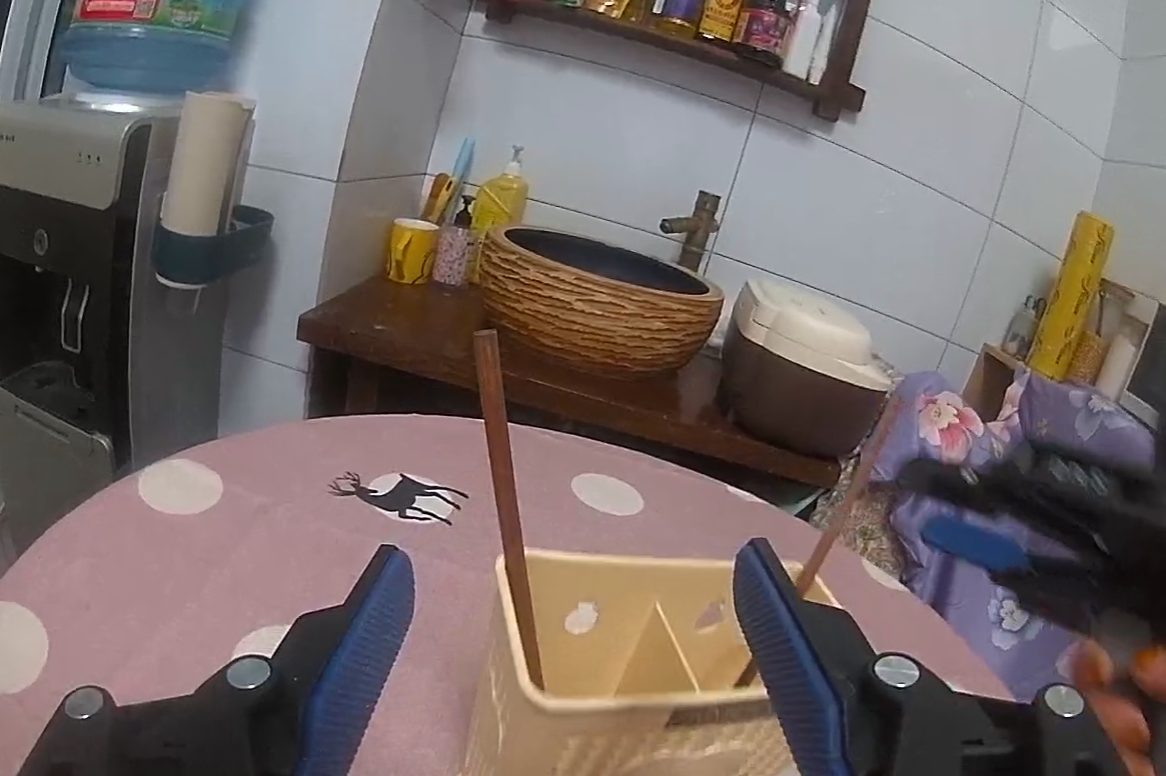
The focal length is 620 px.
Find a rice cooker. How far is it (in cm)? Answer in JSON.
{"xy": [803, 362], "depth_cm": 73.7}
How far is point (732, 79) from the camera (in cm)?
104.6
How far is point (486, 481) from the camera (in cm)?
54.0
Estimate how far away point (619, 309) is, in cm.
78.7
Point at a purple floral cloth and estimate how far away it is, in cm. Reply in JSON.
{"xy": [1067, 417], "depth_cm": 86.0}
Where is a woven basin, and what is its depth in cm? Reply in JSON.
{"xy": [602, 302], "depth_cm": 78.5}
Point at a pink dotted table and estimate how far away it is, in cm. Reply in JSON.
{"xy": [171, 622], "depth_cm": 28.7}
